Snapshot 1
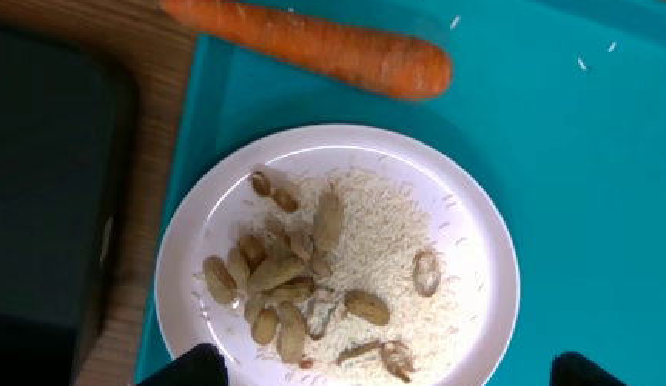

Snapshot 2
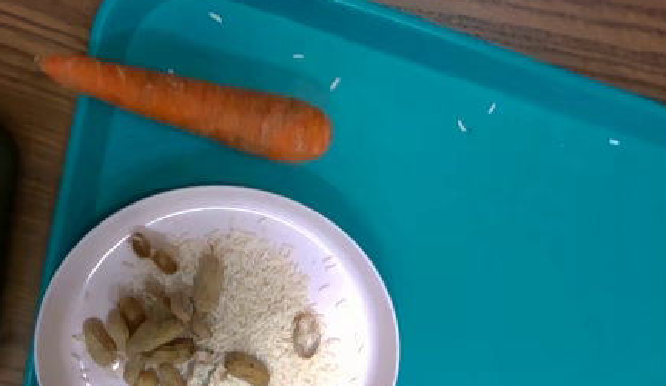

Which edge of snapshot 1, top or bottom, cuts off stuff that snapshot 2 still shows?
Top
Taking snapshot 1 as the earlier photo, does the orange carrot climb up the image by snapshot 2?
No
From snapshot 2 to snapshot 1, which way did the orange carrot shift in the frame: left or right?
Right
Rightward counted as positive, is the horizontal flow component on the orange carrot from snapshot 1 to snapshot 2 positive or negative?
Negative
